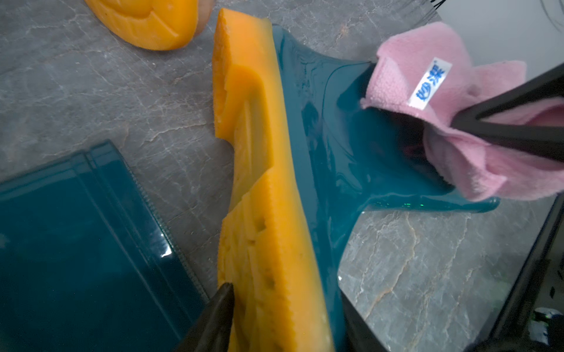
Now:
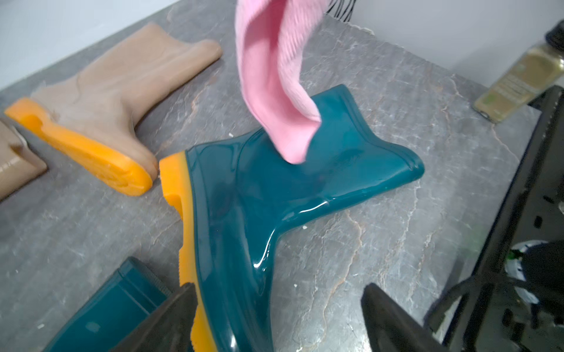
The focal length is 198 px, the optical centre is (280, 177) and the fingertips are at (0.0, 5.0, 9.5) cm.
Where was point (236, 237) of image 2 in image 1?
[323, 194]
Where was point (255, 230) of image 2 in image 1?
[339, 194]
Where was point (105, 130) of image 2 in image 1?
out of view
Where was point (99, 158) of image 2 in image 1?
out of view
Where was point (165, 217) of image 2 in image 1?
[179, 110]
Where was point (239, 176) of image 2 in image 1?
[326, 105]
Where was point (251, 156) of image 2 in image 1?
[343, 91]
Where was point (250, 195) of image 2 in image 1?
[337, 138]
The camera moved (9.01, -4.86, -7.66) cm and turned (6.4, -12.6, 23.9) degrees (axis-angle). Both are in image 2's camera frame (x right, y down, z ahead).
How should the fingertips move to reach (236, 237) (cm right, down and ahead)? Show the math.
Same point in image 1: (323, 194)
Lens distortion: small
Corrected for the turn = (323, 194) rotated by (-6.4, 12.6, -23.9) degrees = (380, 188)
Parallax in x = 380 - 236 = 144 px
Pixels from centre = 380 - 280 = 100 px
Depth = (focal length × move right - pixels from centre × move ahead) / parallax = (198 × 9.01 - 100 × (-7.66)) / 144 = (1783.98 - (-766)) / 144 = 2549.98 / 144 = 17.7 cm
Right of the camera ≈ -3.9 cm
Down from the camera ≈ 5.0 cm
From the fingertips = (right, down, depth) - fingertips = (-3.9, 5.0, 17.7) - (0.0, 5.0, 9.5) = (-3.9, 0.0, 8.2) cm
Would closing now pinch that exact spot? no
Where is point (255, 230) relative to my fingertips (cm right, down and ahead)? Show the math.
Same point in image 1: (339, 194)
Lens distortion: small
Corrected for the turn = (339, 194) rotated by (-6.4, 12.6, -23.9) degrees = (397, 181)
Parallax in x = 397 - 255 = 142 px
Pixels from centre = 397 - 280 = 117 px
Depth = (focal length × move right - pixels from centre × move ahead) / parallax = (198 × 9.01 - 117 × (-7.66)) / 142 = (1783.98 - (-896.22)) / 142 = 2680.2 / 142 = 18.9 cm
Right of the camera ≈ -2.3 cm
Down from the camera ≈ 4.7 cm
From the fingertips = (right, down, depth) - fingertips = (-2.3, 4.7, 18.9) - (0.0, 5.0, 9.5) = (-2.3, -0.3, 9.4) cm
Would closing now pinch that exact spot? no
